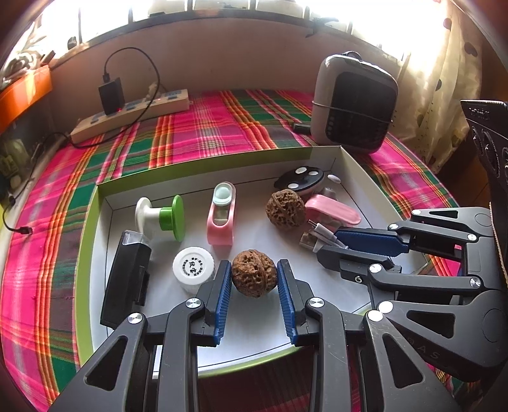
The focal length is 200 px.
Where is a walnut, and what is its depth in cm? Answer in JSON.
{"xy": [254, 272], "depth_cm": 10.5}
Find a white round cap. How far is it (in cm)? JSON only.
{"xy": [193, 263], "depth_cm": 11.2}
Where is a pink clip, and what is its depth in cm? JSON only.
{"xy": [221, 215], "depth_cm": 13.7}
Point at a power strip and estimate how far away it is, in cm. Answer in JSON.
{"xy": [171, 102], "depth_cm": 28.3}
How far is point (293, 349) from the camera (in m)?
0.073
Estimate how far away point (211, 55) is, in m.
0.324
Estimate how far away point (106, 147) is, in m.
0.230
